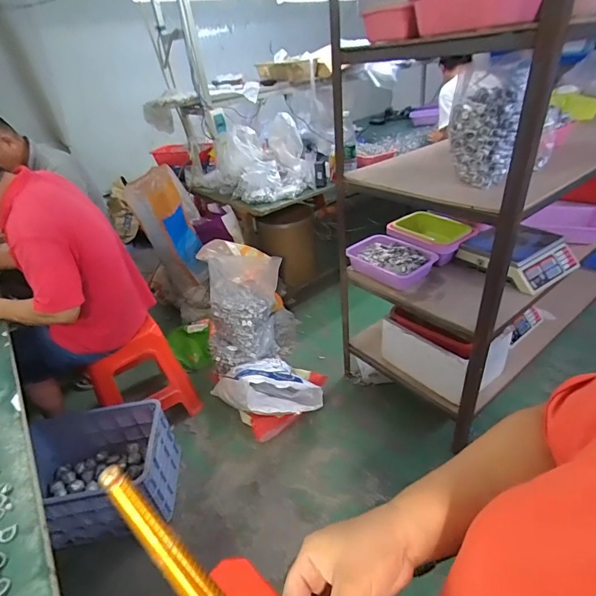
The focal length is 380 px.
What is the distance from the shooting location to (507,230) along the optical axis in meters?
0.92

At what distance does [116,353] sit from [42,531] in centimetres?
91.2

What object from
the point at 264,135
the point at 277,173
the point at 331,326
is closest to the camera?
the point at 277,173

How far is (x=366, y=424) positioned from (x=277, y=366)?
46.1 centimetres

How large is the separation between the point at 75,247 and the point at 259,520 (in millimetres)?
1088

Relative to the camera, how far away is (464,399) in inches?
50.15

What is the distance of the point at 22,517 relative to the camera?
2.084 feet

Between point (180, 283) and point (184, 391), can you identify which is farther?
point (180, 283)

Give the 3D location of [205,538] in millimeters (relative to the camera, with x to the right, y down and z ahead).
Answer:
(-315, 823, 1306)

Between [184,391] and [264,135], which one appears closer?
[184,391]

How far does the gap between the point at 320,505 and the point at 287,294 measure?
3.881 ft

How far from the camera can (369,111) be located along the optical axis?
232.7cm

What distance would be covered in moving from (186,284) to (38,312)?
108.9 cm

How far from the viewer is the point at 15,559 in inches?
22.87

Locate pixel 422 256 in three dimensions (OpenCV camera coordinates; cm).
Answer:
(43.0, -14.1, 131.6)

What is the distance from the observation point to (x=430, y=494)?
31.5 cm

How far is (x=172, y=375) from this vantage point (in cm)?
161.5

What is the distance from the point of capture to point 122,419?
150.5 cm

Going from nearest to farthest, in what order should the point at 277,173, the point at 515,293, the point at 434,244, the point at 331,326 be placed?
the point at 515,293 < the point at 434,244 < the point at 277,173 < the point at 331,326

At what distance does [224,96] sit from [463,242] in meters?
1.45

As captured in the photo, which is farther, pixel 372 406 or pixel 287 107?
pixel 287 107

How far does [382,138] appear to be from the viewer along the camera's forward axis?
7.358ft

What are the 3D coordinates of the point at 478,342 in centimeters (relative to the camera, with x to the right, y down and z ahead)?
(54.2, 13.3, 114.6)
